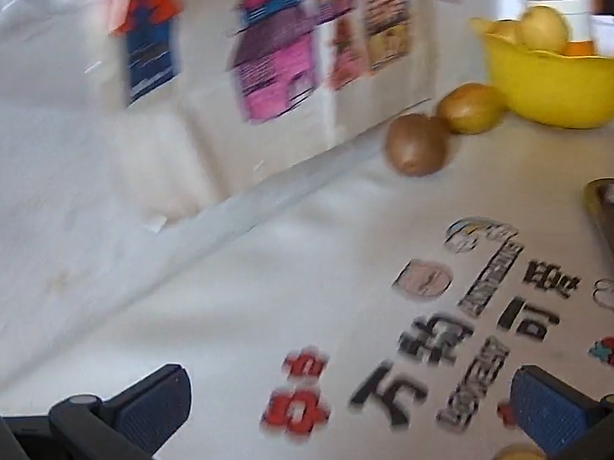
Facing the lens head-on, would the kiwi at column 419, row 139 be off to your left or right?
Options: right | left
left
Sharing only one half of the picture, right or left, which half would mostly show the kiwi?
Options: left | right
right
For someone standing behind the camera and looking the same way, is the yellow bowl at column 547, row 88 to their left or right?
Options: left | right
right
